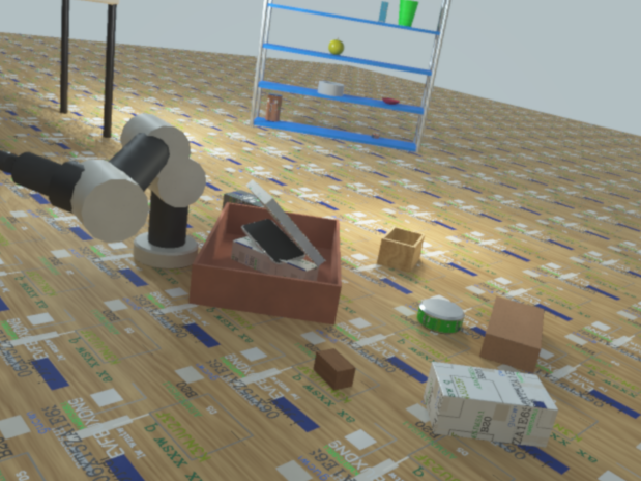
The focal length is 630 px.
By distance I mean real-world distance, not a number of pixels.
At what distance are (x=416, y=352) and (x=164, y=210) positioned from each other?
543 millimetres

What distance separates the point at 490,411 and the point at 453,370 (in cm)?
8.1

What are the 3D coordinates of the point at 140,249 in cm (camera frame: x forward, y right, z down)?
(122.7, -34.9, 1.7)

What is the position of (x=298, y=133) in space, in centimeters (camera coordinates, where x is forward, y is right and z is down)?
(279.4, -9.6, -47.3)

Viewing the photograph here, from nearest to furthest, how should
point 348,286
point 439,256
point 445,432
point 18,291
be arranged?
1. point 445,432
2. point 18,291
3. point 348,286
4. point 439,256

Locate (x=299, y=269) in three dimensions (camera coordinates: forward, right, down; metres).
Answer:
(1.225, -0.040, 0.055)

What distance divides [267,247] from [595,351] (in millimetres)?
661

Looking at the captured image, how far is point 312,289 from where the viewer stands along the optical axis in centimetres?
110.0

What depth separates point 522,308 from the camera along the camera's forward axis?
1.204m

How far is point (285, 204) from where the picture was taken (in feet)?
5.762

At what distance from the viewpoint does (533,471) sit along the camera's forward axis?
82.2 centimetres

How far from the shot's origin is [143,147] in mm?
1065

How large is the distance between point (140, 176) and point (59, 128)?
1369mm

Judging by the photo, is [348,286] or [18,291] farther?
[348,286]

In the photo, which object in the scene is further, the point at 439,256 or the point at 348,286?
the point at 439,256

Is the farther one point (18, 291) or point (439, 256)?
point (439, 256)

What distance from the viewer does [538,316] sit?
1179mm

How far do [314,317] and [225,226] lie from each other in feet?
1.342

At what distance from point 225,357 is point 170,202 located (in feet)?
1.185

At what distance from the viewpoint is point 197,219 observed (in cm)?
153.1

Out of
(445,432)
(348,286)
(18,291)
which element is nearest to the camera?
(445,432)

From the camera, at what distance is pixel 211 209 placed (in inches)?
63.56

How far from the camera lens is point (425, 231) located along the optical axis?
1.724 meters
